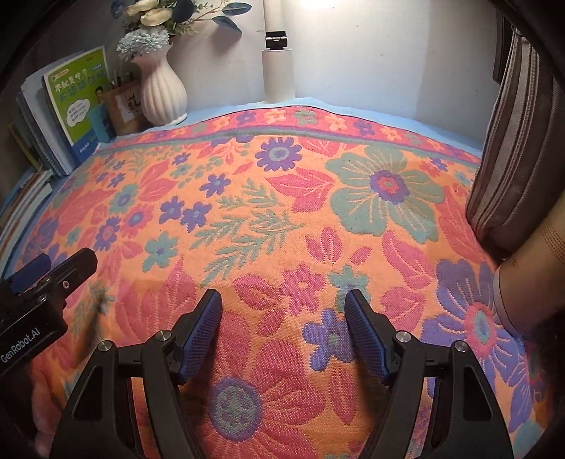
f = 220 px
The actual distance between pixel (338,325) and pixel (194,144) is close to 26.4 centimeters.
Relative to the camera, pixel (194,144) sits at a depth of 25.3 centimeters.
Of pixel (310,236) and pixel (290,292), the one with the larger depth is pixel (310,236).
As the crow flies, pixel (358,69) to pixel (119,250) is 44.0 centimeters.
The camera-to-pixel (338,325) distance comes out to 11.3 centimeters.
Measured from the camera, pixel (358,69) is 28.5 centimeters away.
